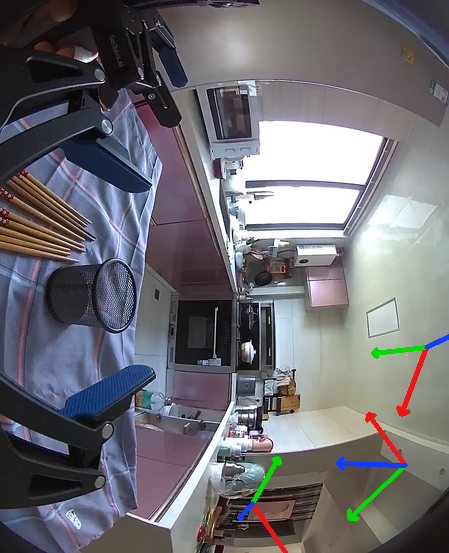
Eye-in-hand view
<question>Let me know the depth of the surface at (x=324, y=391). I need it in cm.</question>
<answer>222 centimetres</answer>
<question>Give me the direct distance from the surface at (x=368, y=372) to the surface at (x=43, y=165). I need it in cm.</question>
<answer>269 centimetres</answer>
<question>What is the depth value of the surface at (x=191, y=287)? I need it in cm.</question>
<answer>236 centimetres</answer>
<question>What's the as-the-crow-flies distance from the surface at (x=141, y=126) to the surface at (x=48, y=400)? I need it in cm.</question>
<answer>58 centimetres</answer>
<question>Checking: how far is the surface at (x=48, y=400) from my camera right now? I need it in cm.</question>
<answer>18 centimetres</answer>
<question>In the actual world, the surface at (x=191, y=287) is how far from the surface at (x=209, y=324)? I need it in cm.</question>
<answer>45 centimetres</answer>
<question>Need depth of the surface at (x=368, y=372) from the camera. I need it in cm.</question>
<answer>164 centimetres</answer>
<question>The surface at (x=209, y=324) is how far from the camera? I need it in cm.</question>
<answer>232 centimetres</answer>
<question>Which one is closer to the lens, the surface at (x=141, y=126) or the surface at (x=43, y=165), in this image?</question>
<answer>the surface at (x=43, y=165)</answer>
